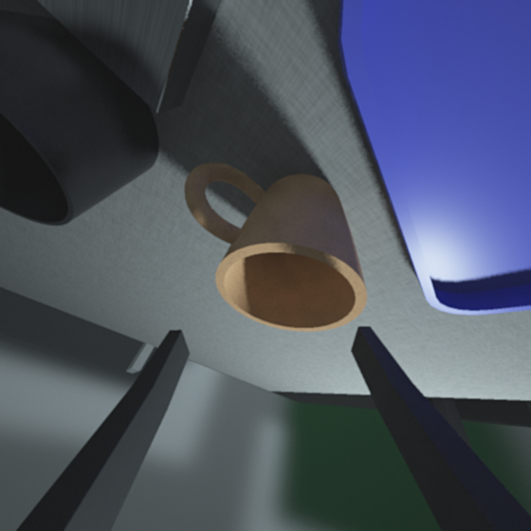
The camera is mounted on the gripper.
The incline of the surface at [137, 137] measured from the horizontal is 89°.
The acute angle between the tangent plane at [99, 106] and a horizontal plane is 89°.
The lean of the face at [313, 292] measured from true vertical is 4°.
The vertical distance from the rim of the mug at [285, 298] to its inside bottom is 8.2cm.
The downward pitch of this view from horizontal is 41°.
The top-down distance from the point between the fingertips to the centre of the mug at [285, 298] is 0.5cm.
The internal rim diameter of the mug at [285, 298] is 7.0cm.
